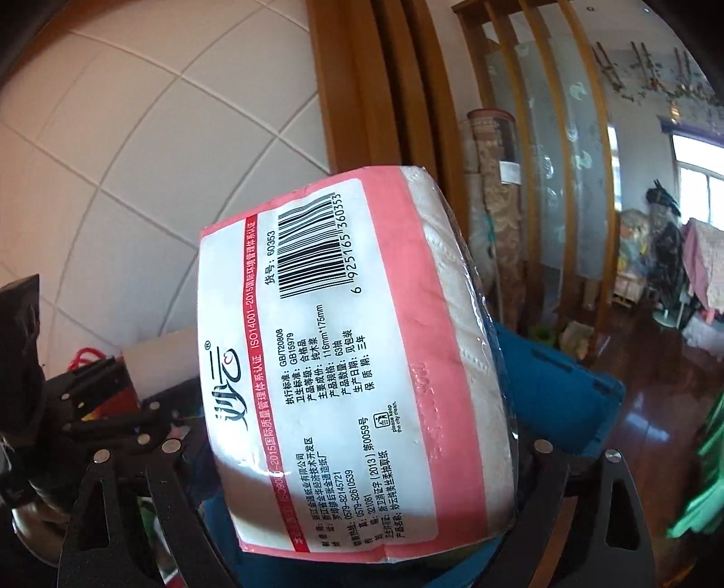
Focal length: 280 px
Q: Less than 0.4 meters between the lens and the spot at (403, 152)? Return a boolean.
A: false
Q: For the log: distance between the spot at (345, 118) and the pink tissue pack seen at (353, 362), in metres? Just the number.
A: 0.848
Q: I need to know if the pink tissue pack seen at (353, 362) is closer than 0.18 meters to the camera. Return a boolean.
A: true
Q: does the spot at (345, 118) exceed 0.39 meters in distance from the camera
Return a boolean.
A: true
